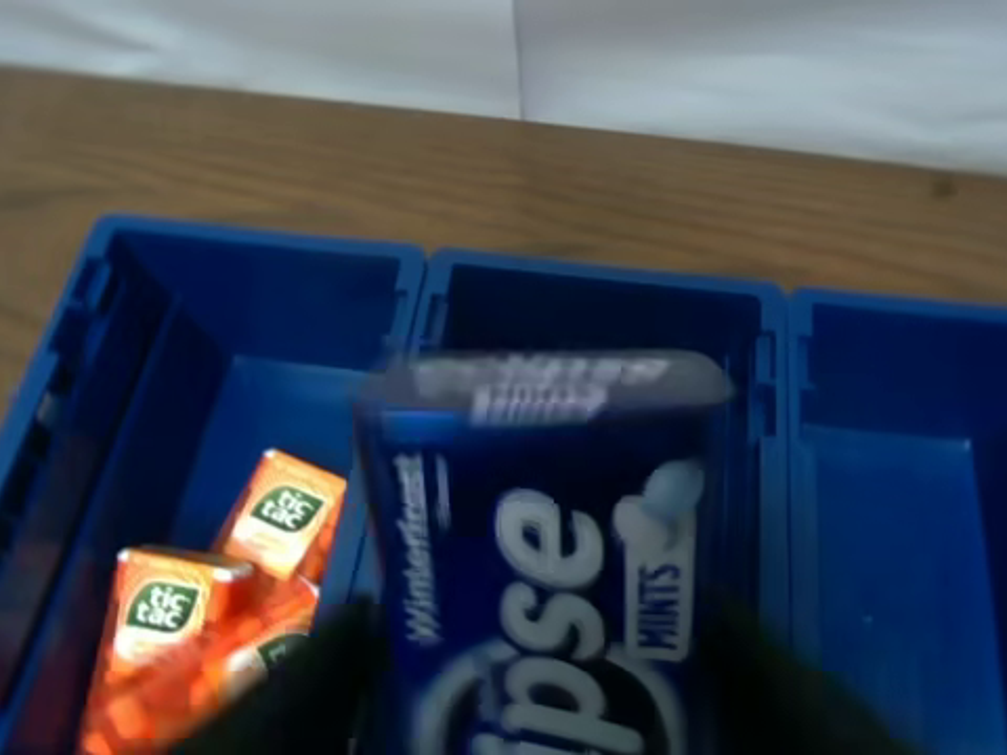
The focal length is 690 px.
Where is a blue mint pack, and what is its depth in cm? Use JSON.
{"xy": [544, 567], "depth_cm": 7.8}
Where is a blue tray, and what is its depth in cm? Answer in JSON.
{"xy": [263, 244], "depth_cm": 20.0}
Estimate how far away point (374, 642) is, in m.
0.089
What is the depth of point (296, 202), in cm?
30.9
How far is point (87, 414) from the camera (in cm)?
18.8
